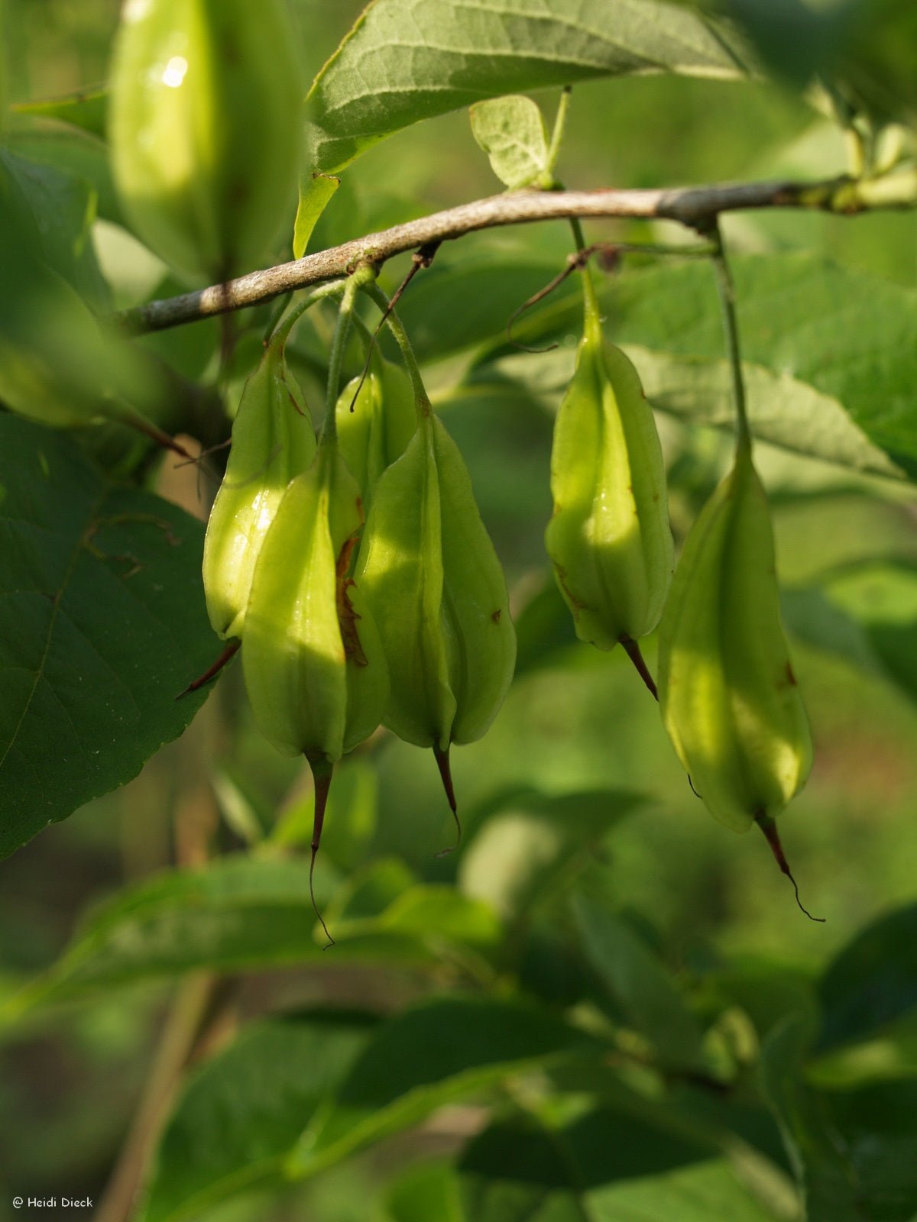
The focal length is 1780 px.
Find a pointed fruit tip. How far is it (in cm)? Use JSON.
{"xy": [317, 825], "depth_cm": 16.6}
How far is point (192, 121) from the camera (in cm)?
14.2
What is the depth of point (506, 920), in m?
0.266
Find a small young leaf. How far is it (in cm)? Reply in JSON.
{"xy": [513, 140], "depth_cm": 18.6}
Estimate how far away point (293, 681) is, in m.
0.166
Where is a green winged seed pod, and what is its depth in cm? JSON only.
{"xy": [312, 632], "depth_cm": 16.5}
